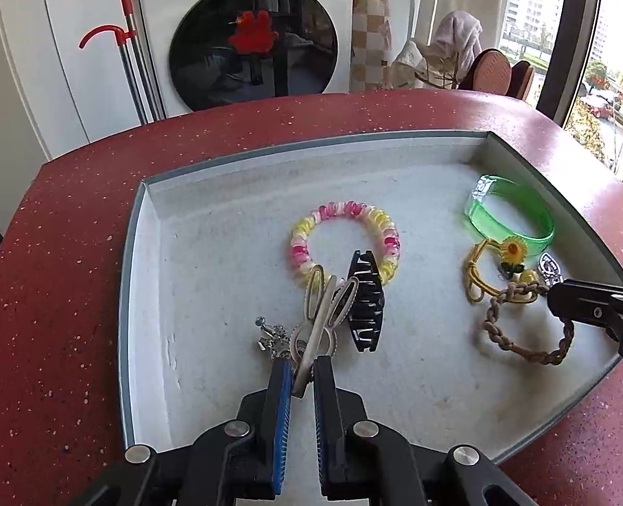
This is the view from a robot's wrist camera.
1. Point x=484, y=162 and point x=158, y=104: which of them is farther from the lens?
point x=158, y=104
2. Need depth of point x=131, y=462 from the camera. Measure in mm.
55
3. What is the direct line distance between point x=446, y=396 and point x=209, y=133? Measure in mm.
308
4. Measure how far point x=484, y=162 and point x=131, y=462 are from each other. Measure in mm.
311
